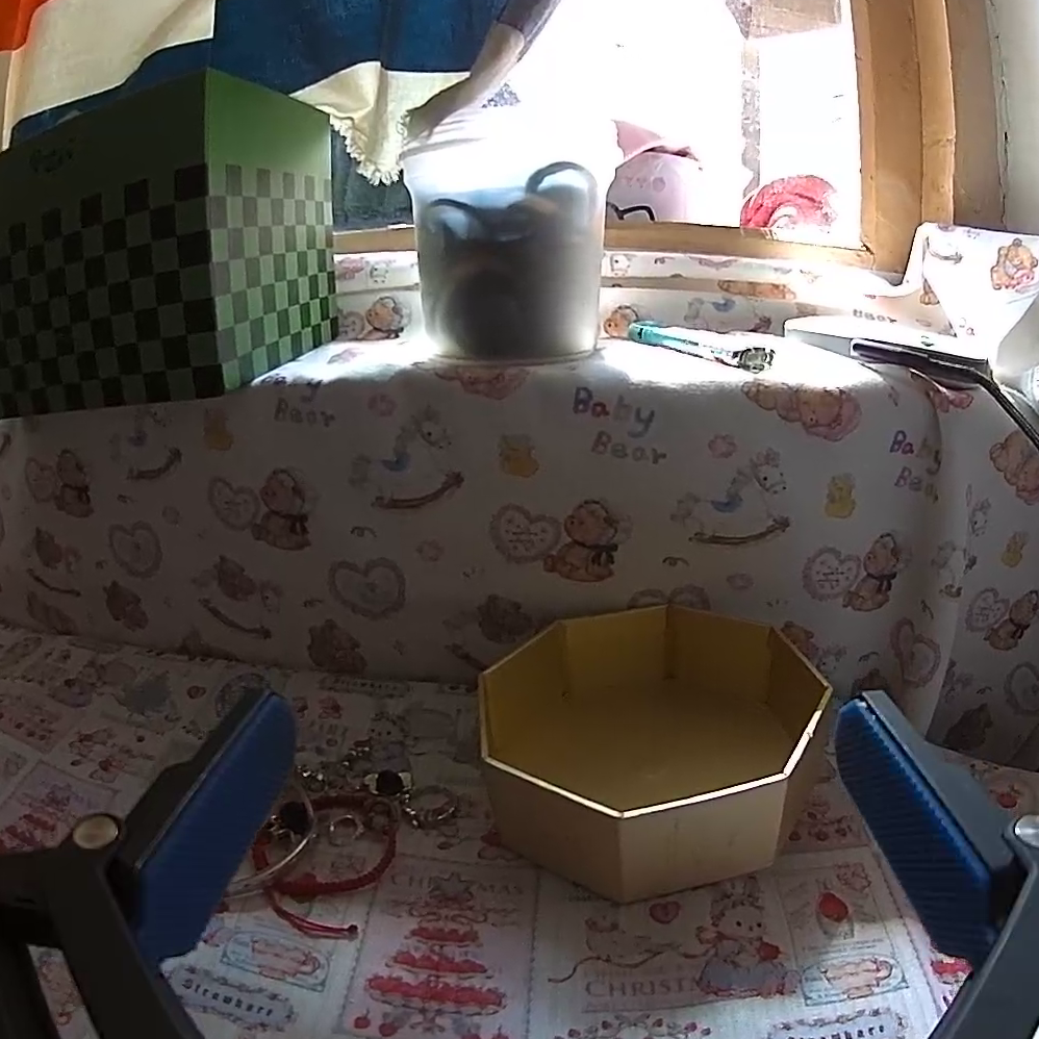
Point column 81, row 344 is 17 cm above the table.
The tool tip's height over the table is 10 cm.
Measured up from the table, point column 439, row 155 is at 23 cm.
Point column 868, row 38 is 36 cm above the table.
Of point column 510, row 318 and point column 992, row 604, point column 992, row 604 is lower.
